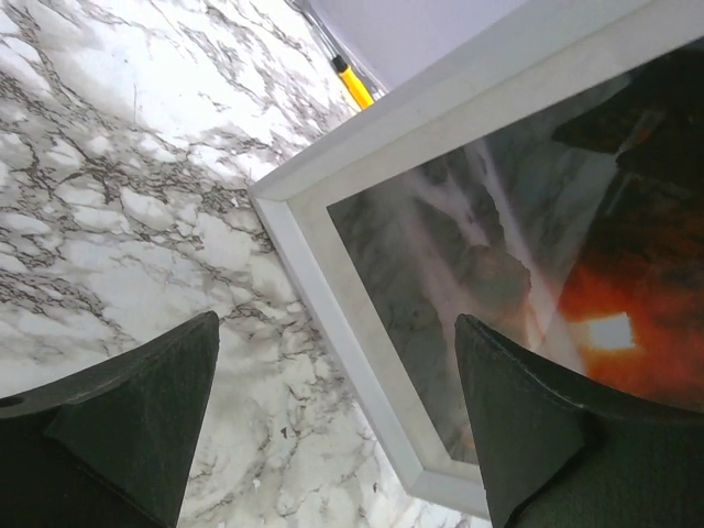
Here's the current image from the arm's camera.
Need depth of the yellow handle at (354, 84) from the camera. Use millimetres.
Close to 584 mm.
How far is the point at (30, 221) from me, looking through this camera, in millimetres?
230 mm or so.
Find which of the point at (186, 157) and the point at (526, 92) lies farther from the camera.
The point at (186, 157), it's more distant.
Which one is deeper in the image, the point at (83, 62) or the point at (46, 331)?
It would be the point at (83, 62).
The point at (263, 100) vs the point at (94, 307): is the first one nearer the camera? (yes/no)
no
What is the Euclidean distance between the yellow handle at (354, 84) and the point at (30, 221), in millimetres?
Best guess: 455 mm.
